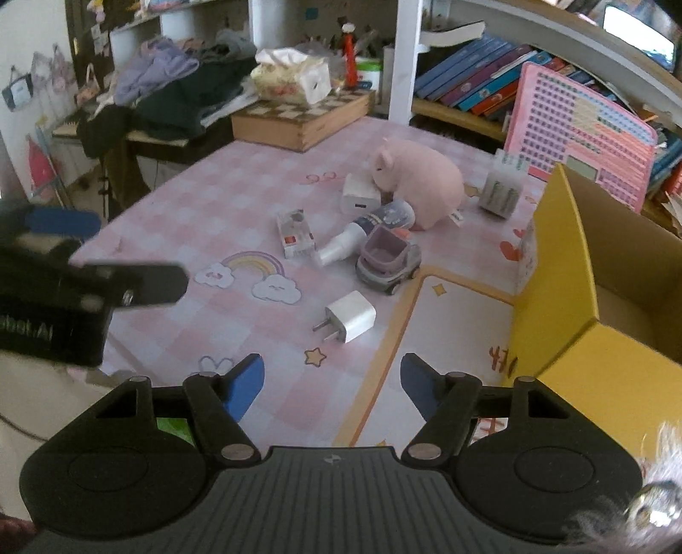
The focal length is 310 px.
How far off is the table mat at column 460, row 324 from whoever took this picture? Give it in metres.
It's roughly 0.256 metres from the lens.
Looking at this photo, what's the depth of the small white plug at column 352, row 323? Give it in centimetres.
22.8 centimetres, roughly.
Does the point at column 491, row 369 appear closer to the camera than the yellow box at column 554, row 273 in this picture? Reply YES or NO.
NO.
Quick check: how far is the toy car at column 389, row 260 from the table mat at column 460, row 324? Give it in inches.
The distance is about 3.3 inches.
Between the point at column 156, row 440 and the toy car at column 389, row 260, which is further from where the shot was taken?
The toy car at column 389, row 260 is the more distant one.
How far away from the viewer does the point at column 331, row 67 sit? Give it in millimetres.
The depth is 559 millimetres.
